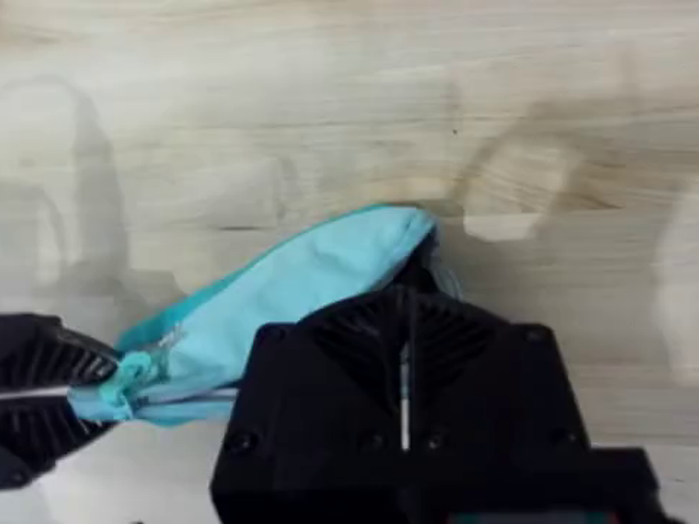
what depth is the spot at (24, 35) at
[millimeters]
401 mm.

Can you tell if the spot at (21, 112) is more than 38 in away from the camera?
No.

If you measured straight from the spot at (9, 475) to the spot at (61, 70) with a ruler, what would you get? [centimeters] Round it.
27 cm.

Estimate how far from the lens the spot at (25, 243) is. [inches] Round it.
16 in.

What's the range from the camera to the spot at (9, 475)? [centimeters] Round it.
28 cm.

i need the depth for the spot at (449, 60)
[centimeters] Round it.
31 cm.

